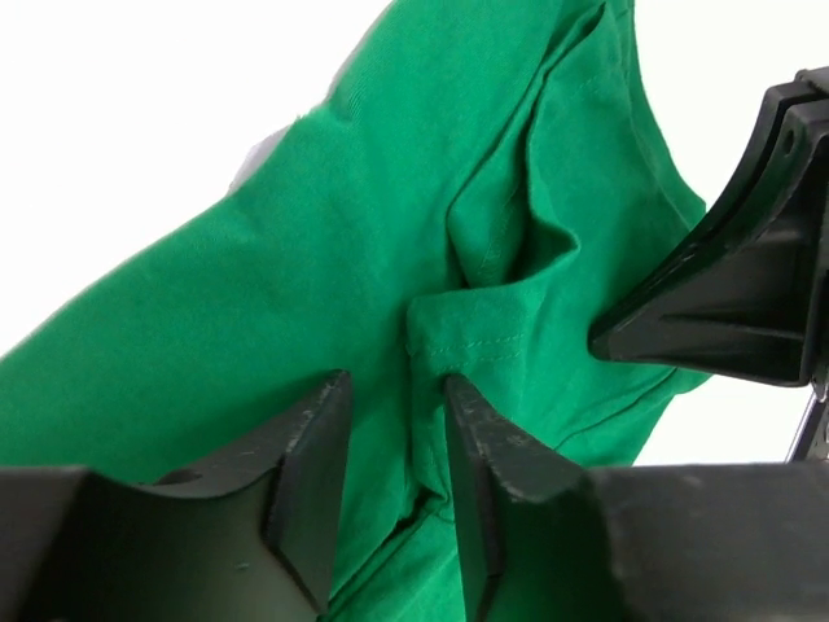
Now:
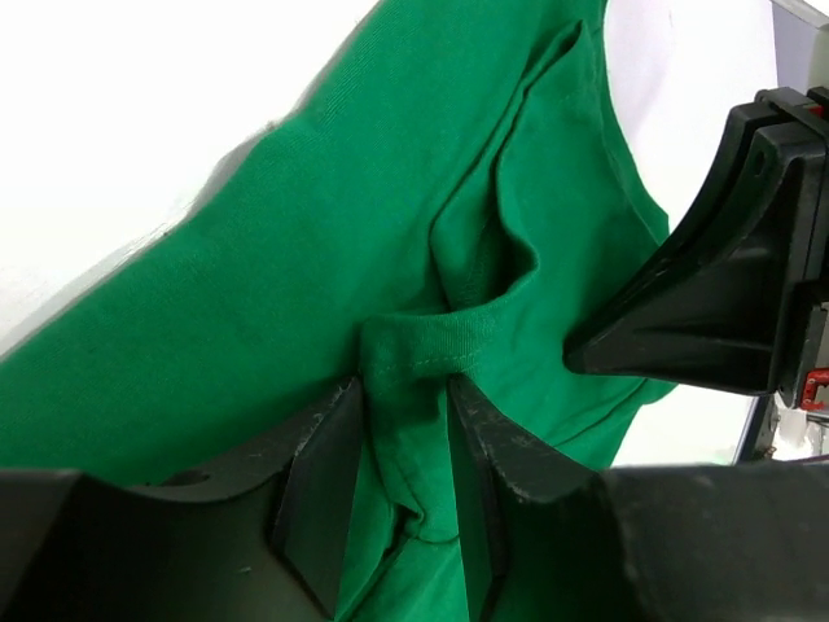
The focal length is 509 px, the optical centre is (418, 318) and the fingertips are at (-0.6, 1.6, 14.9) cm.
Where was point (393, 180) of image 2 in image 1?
[416, 166]
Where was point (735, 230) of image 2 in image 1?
[763, 211]
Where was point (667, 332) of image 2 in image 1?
[694, 319]
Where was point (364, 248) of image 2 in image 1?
[390, 229]
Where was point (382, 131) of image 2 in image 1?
[405, 118]
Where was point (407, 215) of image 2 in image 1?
[426, 200]
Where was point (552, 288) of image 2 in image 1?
[577, 273]
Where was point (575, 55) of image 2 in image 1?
[597, 37]
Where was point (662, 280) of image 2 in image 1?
[688, 265]
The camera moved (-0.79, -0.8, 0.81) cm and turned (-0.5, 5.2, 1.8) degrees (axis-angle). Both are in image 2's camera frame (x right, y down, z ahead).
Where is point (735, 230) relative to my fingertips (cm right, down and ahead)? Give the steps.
Match in image 1: (763, 211)
Lens distortion: small
Without the rotation = (763, 211) rotated by (0.5, -5.2, -1.8) degrees = (697, 203)
Shift in x = 697 − 735 = -38 px
Pixels from centre = 697 − 418 = 279 px
Depth = (focal length × move right − pixels from centre × move ahead) ÷ shift = (509 × (-0.79) − 279 × 0.81) ÷ (-38) = (-402.11 − 225.99) ÷ (-38) = -628.1 ÷ (-38) = 16.5 cm
Right of the camera = (x − centre x) × depth ÷ focal length = (735 − 418) × 16.5 ÷ 509 = 10.3 cm
Down from the camera = (y − centre y) × depth ÷ focal length = (230 − 318) × 16.5 ÷ 509 = -2.9 cm
From the fingertips = (right, down, depth) − fingertips = (10.3, -2.9, 16.5) − (-0.6, 1.6, 14.9) = (10.9, -4.5, 1.6) cm
Would closing now pinch that exact spot? no
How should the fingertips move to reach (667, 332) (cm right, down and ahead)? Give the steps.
Match in image 1: (694, 319)
Lens distortion: small
Without the rotation = (694, 319) rotated by (0.5, -5.2, -1.8) degrees = (637, 307)
Shift in x = 637 − 667 = -30 px
Pixels from centre = 637 − 418 = 219 px
Depth = (focal length × move right − pixels from centre × move ahead) ÷ shift = (509 × (-0.79) − 219 × 0.81) ÷ (-30) = (-402.11 − 177.39) ÷ (-30) = -579.5 ÷ (-30) = 19.3 cm
Right of the camera ≈ 9.6 cm
Down from the camera ≈ 0.5 cm
From the fingertips = (right, down, depth) − fingertips = (9.6, 0.5, 19.3) − (-0.6, 1.6, 14.9) = (10.2, -1.1, 4.4) cm
Would closing now pinch that exact spot? no
